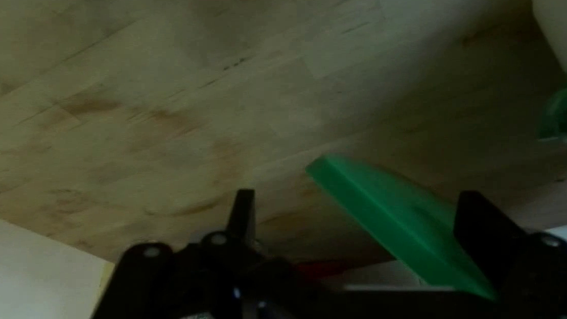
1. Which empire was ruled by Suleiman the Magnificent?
The Ottoman Empire
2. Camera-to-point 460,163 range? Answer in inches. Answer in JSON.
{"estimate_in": 13.7}
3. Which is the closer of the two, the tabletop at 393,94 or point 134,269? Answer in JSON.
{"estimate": "point 134,269"}
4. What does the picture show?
A dim close-up from a gripper's camera shows its black jaws and a green object over a stained wooden surface.
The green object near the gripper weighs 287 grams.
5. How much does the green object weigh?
The green object weighs 287 grams.
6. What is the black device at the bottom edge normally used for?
It is a gripper, used for grasping and holding objects.
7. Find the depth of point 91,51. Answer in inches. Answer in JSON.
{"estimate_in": 9.1}
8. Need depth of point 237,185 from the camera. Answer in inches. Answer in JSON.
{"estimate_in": 14.3}
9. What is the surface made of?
It looks like wood, with visible planks and some darker stains.
